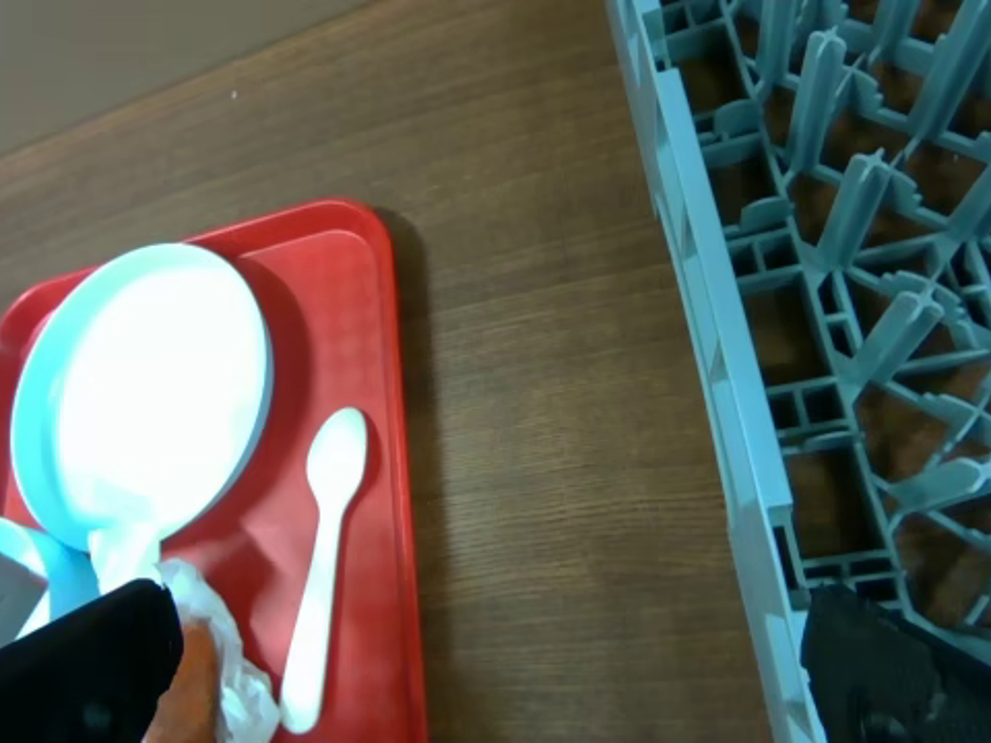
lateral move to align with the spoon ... Left by 3.1 inches
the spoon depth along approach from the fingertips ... 8.7 inches
